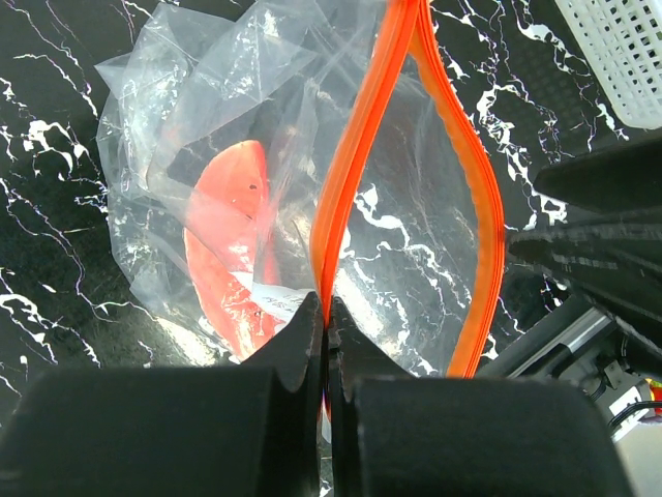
Can you tell how far point (176, 256) is from the camera?
=> Looks like 0.32 metres.
How much distance lies between point (312, 70) and point (180, 77), point to point?
=> That's roughly 0.10 metres.
Taking depth into account, what's the distance between point (176, 256) and point (525, 278)?
=> 0.32 metres or so.
Depth reading at point (472, 59)?
=> Its depth is about 0.35 metres.
In this picture, how far from the camera is point (180, 77)?
=> It's 0.31 metres away.
Measure how far point (472, 59) and point (433, 223) are from each other.
=> It's about 0.15 metres.
Camera-to-point (525, 278) range?
=> About 0.39 metres.
Looking at this photo, what's the depth of point (433, 223)?
=> Its depth is about 0.36 metres.
